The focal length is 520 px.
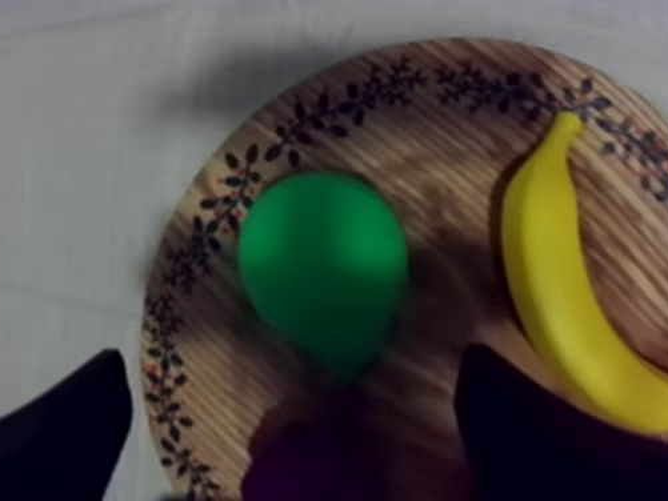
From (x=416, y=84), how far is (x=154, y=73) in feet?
0.429

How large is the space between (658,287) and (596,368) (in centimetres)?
5.4

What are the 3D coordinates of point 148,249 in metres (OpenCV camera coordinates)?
(-0.092, 0.000, 0.247)

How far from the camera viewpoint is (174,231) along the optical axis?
23.5cm

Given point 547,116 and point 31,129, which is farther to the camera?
point 31,129

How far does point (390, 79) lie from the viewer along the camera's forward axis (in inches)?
8.41

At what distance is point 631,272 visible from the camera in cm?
20.2

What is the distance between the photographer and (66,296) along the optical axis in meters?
0.259

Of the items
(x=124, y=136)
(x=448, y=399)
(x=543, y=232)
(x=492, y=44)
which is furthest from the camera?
(x=124, y=136)

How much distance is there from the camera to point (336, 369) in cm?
22.9

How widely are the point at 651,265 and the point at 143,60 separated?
264 millimetres

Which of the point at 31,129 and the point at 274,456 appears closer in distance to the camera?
the point at 274,456

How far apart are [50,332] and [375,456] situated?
0.192 m

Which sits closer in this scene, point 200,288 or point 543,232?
point 543,232

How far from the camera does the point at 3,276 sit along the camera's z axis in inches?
10.57

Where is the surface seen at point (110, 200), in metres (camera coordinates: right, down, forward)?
(-0.116, -0.026, 0.250)

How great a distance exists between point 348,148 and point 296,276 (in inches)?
2.70

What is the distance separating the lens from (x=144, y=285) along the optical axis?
249mm

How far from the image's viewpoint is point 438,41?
0.680 ft

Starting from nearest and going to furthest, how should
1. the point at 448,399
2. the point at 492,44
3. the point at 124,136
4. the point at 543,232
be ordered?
the point at 543,232, the point at 492,44, the point at 448,399, the point at 124,136

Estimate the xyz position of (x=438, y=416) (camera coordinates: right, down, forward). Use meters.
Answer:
(0.048, 0.075, 0.224)

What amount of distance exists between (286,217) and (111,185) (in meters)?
0.121

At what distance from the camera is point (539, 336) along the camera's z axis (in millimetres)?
188
